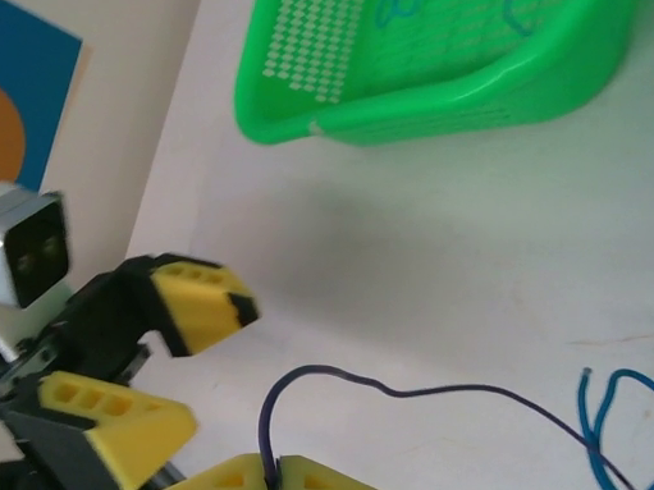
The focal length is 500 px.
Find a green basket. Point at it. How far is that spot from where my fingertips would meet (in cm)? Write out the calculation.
Where the fingertips would meet: pixel (277, 480), depth ≈ 9.4 cm
Green basket: pixel (362, 69), depth ≈ 41.2 cm
Ahead = object depth - fingertip depth = 41.2 - 9.4 = 31.8 cm
Right of the fingertips ≈ 7.5 cm
Down from the fingertips ≈ -22.4 cm
Total distance = sqrt(ahead^2 + right^2 + down^2) = sqrt(31.8^2 + 7.5^2 + (-22.4)^2) = 39.6 cm
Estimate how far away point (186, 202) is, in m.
0.630
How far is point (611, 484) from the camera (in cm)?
22.7
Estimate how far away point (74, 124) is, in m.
0.722
